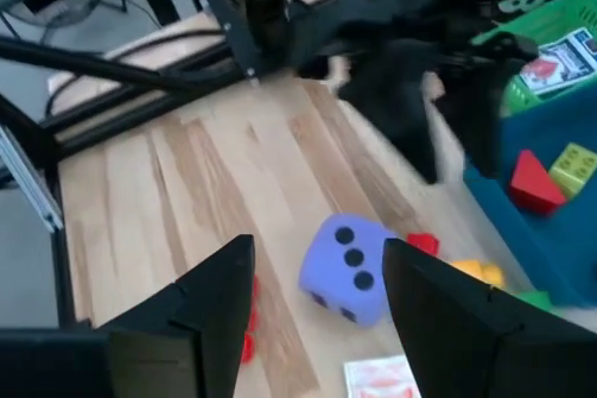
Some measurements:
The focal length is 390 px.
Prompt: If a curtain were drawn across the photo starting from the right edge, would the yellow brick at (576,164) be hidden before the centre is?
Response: Yes.

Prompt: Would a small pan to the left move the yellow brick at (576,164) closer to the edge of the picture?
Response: Yes.

